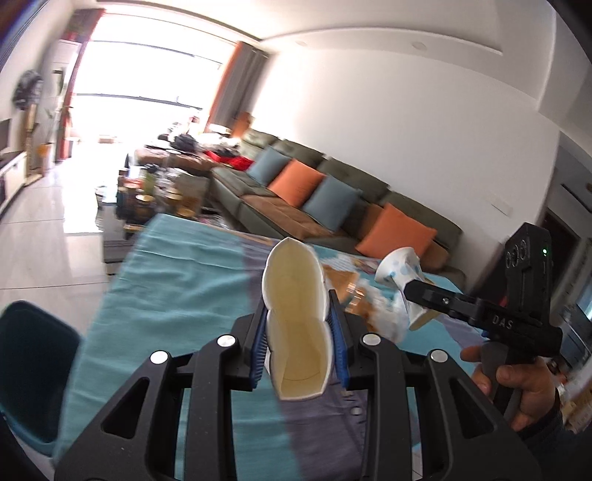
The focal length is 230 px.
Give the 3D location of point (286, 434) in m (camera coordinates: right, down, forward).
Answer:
(-0.009, 0.173, 0.148)

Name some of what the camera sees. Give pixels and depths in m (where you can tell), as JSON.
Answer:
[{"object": "squashed paper cup", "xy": [296, 326]}, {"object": "bench", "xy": [177, 281], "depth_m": 0.267}]

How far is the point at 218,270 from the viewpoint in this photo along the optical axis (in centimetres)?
32.4

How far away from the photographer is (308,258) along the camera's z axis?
0.13m

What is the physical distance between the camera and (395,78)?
174.5 centimetres

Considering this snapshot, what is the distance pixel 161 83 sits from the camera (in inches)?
124.49

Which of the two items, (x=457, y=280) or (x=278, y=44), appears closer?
(x=457, y=280)

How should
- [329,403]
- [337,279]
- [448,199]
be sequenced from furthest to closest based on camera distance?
[448,199] > [337,279] > [329,403]

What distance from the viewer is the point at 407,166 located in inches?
69.42

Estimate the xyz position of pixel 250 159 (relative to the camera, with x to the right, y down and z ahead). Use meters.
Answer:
(-0.574, -0.986, 2.629)

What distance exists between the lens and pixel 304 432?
0.507ft

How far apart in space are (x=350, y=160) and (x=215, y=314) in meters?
2.20

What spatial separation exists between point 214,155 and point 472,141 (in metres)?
2.73

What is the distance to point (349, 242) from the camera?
164.6 cm

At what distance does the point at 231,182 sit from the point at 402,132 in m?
1.66

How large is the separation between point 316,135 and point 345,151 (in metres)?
0.49

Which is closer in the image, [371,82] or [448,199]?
[448,199]

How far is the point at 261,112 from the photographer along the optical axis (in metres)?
3.17
